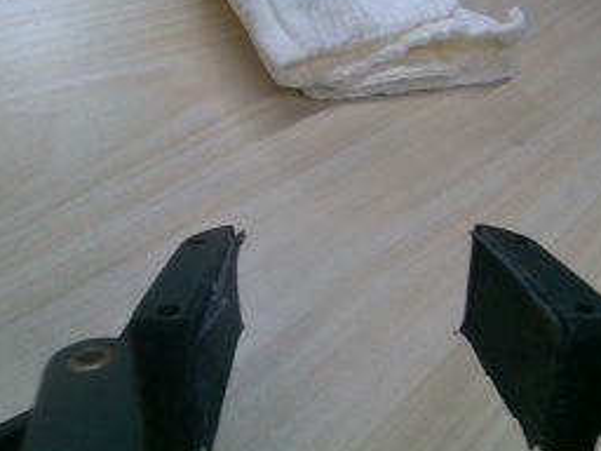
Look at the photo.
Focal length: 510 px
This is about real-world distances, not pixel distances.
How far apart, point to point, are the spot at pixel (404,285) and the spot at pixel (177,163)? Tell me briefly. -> 3.6 inches
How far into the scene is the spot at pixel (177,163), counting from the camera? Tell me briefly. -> I'd say 7.1 inches.
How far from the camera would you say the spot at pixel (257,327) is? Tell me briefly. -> 6.0 inches from the camera.
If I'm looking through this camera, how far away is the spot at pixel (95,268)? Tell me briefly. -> 5.9 inches.
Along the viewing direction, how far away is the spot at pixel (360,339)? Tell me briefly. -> Close to 6.3 inches.
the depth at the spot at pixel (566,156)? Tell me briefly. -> 9.6 inches from the camera.
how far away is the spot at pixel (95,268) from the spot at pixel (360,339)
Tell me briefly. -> That's roughly 3.3 inches.
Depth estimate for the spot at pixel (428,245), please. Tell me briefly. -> It's roughly 7.4 inches from the lens.
